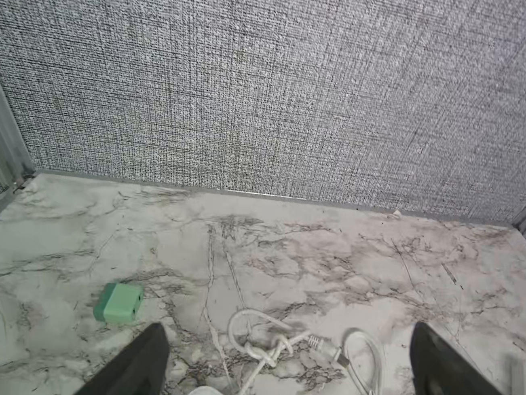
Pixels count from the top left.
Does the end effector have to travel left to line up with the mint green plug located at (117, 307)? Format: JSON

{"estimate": true}

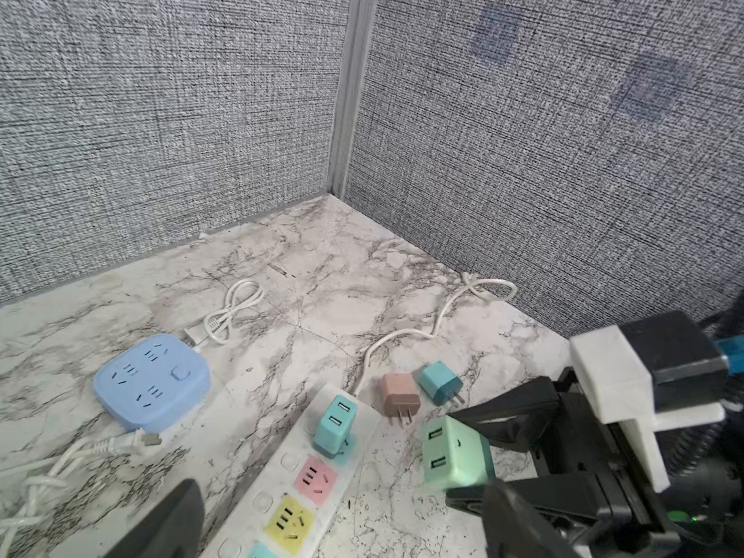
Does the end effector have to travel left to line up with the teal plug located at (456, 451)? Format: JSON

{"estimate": false}

